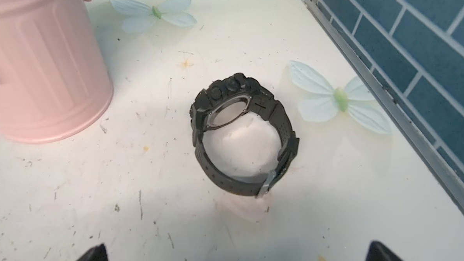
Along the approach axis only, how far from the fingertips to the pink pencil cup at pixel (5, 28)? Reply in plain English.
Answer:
For the fingertips to be even with the pink pencil cup at pixel (5, 28), the arm must advance 8.3 centimeters.
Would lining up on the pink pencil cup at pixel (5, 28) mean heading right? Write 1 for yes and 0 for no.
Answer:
0
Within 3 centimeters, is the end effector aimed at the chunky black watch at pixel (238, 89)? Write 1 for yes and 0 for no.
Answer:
1
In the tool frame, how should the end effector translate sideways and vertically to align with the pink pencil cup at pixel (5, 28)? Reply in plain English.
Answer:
In gripper coordinates, pointing the fingers straight at the pink pencil cup at pixel (5, 28) calls for a shift of 12.4 centimeters to the left and 5.9 centimeters up.
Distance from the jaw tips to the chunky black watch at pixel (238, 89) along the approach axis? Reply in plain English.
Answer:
Along the gripper's pointing direction, the chunky black watch at pixel (238, 89) lies ahead of the fingertips by 11.7 centimeters.
